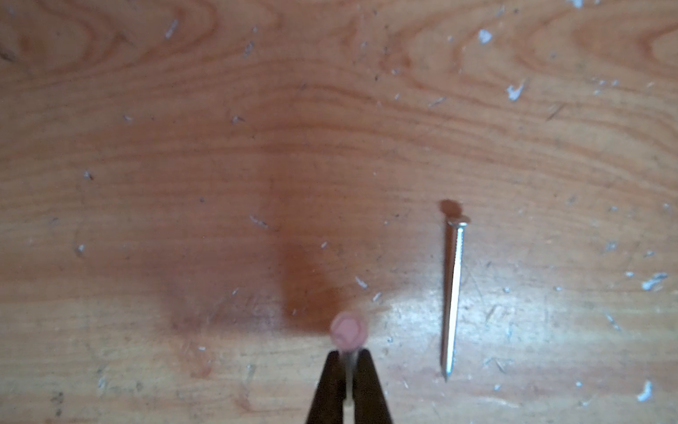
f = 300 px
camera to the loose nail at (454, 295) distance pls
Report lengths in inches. 4.1 inches
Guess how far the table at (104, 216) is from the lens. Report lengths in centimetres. 10.2 centimetres
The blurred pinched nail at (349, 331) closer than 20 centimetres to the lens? yes
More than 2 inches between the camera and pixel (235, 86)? yes
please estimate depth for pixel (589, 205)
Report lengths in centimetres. 9.5 centimetres
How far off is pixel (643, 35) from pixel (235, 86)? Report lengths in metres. 0.122 metres
